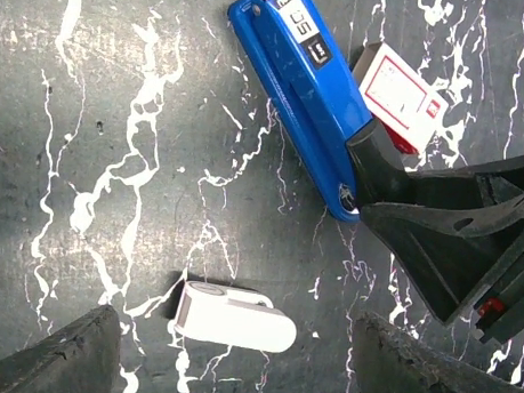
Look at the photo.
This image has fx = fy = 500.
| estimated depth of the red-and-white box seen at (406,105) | 31 cm. |
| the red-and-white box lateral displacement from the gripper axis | Right by 10 cm. |
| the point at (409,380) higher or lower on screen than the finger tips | Lower. |
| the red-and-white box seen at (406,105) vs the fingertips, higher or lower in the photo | Higher. |
